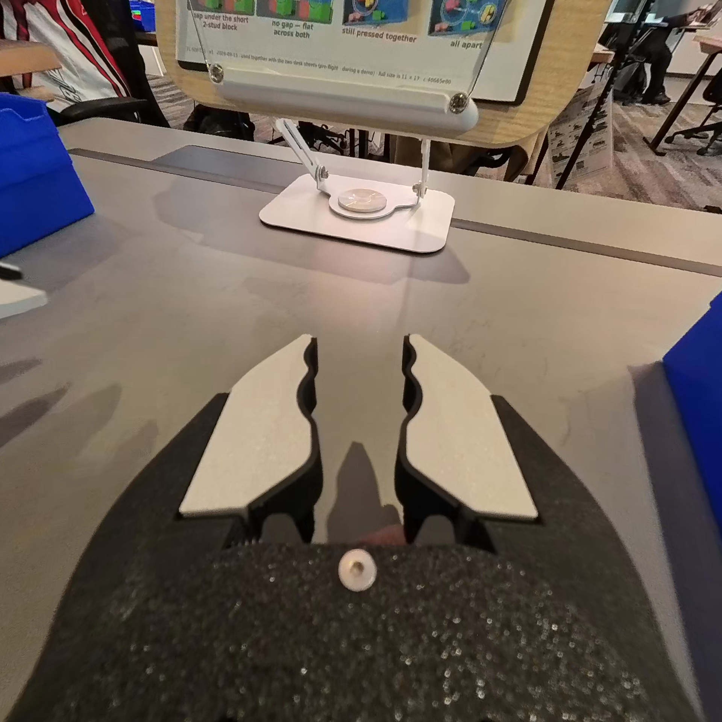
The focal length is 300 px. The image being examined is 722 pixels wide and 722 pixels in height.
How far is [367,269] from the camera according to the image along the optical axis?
1.011ft

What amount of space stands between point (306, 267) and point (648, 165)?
3.974 m

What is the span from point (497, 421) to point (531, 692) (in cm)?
5.4

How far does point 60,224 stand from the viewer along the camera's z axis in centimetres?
33.4

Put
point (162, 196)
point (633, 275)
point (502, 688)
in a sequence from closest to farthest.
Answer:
point (502, 688), point (633, 275), point (162, 196)

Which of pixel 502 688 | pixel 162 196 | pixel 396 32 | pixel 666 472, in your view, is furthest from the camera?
pixel 162 196

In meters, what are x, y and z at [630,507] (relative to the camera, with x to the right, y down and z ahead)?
(0.150, 0.082, 0.169)

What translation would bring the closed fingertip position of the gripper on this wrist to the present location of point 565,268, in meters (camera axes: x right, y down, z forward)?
(0.217, -0.088, 0.177)

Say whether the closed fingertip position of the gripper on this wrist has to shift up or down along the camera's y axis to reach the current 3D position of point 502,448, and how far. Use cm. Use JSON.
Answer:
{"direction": "down", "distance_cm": 3.1}

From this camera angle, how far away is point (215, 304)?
0.874 feet

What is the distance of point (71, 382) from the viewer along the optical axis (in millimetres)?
210

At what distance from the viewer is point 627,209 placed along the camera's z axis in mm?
419

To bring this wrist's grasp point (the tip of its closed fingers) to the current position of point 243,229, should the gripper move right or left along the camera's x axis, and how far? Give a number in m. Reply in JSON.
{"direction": "left", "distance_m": 0.135}

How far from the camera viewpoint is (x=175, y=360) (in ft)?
0.740

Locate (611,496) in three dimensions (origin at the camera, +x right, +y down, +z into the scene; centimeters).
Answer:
(14.2, 7.7, 17.2)

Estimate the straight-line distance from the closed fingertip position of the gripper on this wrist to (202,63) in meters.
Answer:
0.298

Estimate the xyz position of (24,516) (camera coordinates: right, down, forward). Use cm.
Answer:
(-17.4, 8.0, 15.6)

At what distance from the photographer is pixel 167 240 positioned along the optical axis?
0.331 metres

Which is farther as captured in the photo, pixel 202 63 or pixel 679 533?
pixel 202 63

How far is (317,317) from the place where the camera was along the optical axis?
0.260 metres

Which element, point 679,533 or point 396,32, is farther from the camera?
point 396,32

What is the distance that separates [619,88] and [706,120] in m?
1.657

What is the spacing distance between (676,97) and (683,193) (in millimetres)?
3795

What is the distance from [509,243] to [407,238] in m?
0.119

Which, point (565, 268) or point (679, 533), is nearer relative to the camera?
point (679, 533)

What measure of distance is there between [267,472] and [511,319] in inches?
10.14

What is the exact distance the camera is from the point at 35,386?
20.7 centimetres
